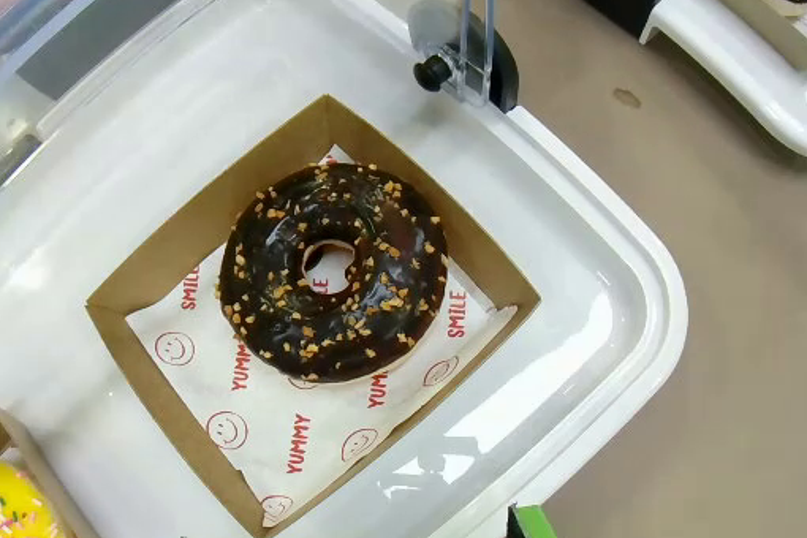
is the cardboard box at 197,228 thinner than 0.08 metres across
no
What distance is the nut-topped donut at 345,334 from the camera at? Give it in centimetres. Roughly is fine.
21 centimetres
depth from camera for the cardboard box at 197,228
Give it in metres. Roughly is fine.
0.25 metres
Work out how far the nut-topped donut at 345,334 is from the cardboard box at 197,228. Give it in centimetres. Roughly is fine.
9 centimetres
